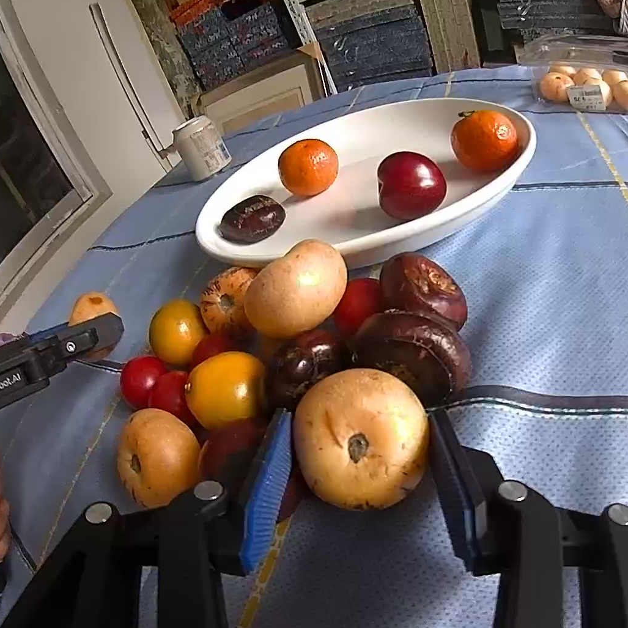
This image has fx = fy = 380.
Question: Which of the red fruit located at (142, 372) or the tan fruit located at (359, 425) could a straight wire from the camera reach using the shorter length?
Answer: the tan fruit

Question: If a grayscale depth render shows close things white and distant things black, which would be blacker, the red fruit located at (142, 372) or the tan fruit located at (359, 425)?
Answer: the red fruit

Question: If the camera image is displayed rotated a half-turn, which side, right or left, would the red fruit located at (142, 372) be on relative to the tan fruit located at (359, 425)?
Answer: right

Question: Which border of the image, right or left, is nearer to the red fruit located at (142, 372)?
Answer: left

